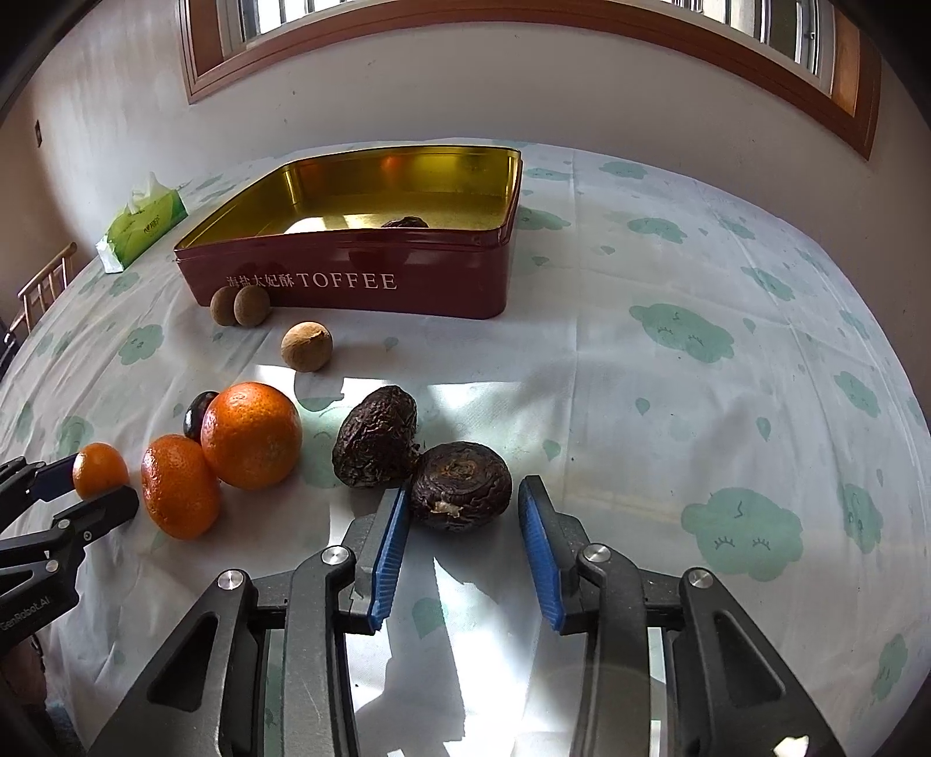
Q1. In the real world, how wide is the wrinkled passion fruit? (Unit: cm) Answer in JSON.
A1. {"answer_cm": 3.2}

Q2. Camera distance of the wrinkled passion fruit? (Unit: cm) Answer in JSON.
A2. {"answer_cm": 10.8}

Q3. How much distance separates the camera from the toffee tin? (Unit: cm) Answer in JSON.
A3. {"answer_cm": 17.6}

